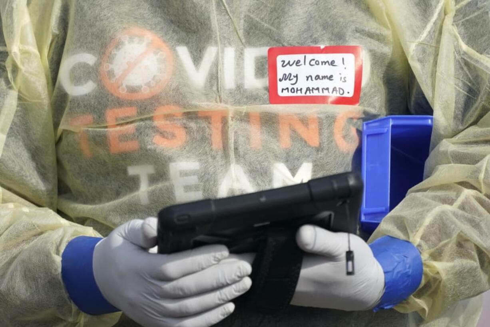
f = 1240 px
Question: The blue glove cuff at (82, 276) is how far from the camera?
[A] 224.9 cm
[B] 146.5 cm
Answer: [B]

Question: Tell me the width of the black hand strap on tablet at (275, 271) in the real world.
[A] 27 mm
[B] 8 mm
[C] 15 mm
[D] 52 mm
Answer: [D]

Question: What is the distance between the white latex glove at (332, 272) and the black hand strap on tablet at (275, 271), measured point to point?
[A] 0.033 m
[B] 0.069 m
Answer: [B]

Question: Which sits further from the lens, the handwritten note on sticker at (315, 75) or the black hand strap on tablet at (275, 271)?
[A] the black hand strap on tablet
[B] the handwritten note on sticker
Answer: [B]

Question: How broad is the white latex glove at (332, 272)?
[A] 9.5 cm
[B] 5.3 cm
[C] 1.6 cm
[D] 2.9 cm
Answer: [A]

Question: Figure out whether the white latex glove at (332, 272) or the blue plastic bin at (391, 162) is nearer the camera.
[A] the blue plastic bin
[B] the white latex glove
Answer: [B]

